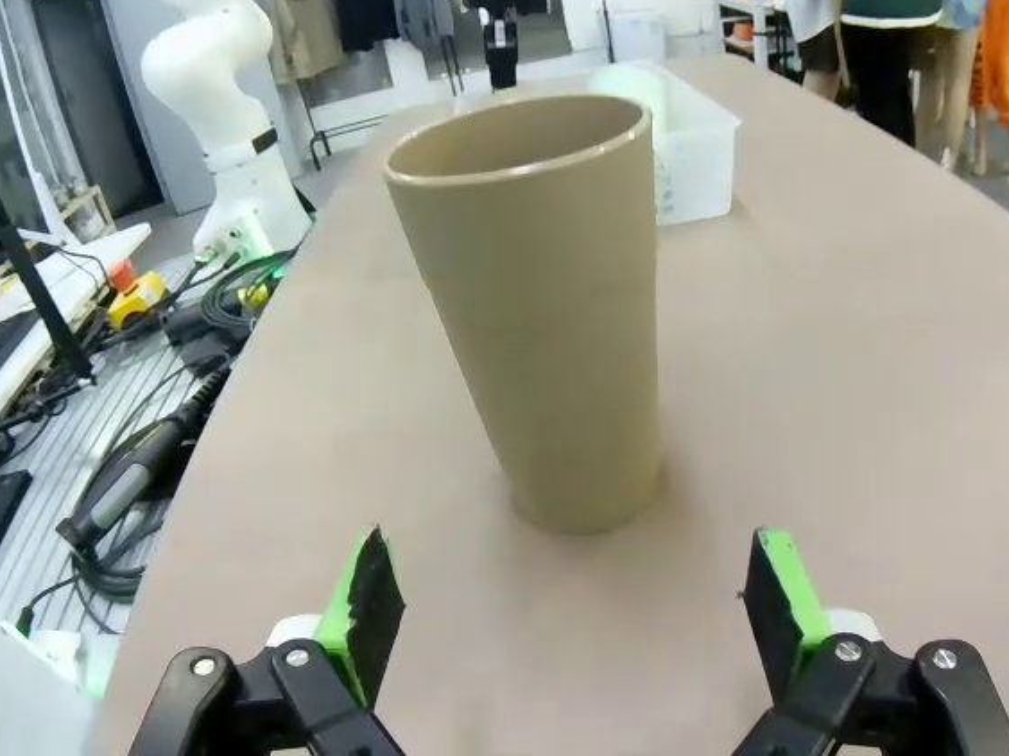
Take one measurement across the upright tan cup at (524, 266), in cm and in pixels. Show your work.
Actual span: about 16.6 cm
Edge pixels: (516, 101), (538, 525)
Span in the image = sqrt((538 - 516)^2 + (525 - 101)^2) = 425 px
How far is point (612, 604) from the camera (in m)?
0.230
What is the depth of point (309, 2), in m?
3.176
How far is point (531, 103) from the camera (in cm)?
22.2
